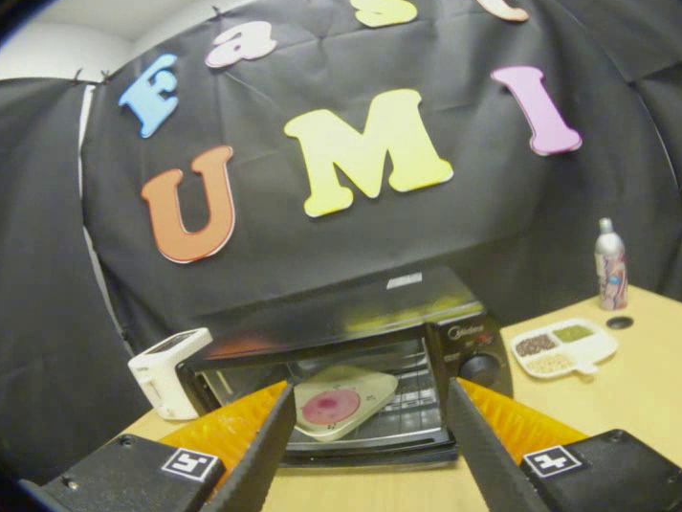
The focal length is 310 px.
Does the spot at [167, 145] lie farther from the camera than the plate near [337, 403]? Yes
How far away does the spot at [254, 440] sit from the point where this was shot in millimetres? 88 mm
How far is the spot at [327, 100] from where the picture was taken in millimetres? 671 mm
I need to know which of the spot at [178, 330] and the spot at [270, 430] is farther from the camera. The spot at [178, 330]
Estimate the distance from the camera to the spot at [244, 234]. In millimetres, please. 707 mm
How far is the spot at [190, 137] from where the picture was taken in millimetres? 697 mm
